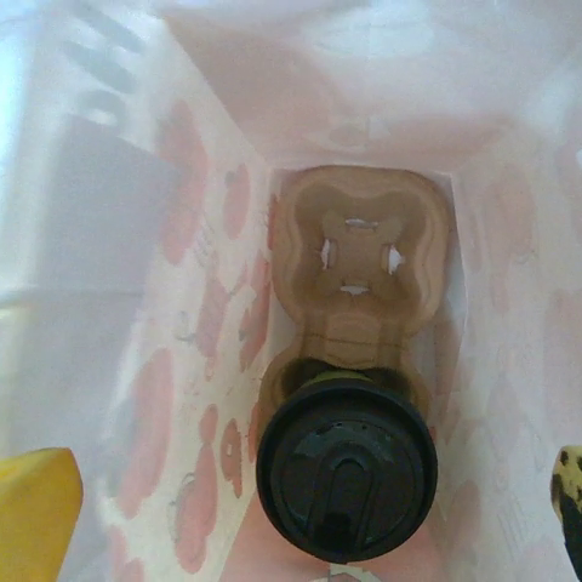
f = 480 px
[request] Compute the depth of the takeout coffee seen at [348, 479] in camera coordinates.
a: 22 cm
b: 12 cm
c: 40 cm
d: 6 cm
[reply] a: 22 cm
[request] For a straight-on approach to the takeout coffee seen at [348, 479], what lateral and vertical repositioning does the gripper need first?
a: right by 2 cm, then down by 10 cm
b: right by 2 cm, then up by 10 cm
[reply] a: right by 2 cm, then down by 10 cm
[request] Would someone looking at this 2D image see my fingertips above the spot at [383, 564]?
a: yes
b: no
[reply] a: yes
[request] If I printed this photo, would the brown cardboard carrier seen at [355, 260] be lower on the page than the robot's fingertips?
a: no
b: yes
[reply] a: no
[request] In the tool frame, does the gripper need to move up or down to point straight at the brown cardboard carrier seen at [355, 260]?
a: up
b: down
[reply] b: down
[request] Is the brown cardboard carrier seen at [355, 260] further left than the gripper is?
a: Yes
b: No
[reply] b: No
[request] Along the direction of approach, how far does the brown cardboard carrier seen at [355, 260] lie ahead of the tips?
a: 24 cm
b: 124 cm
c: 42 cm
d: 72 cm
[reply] a: 24 cm
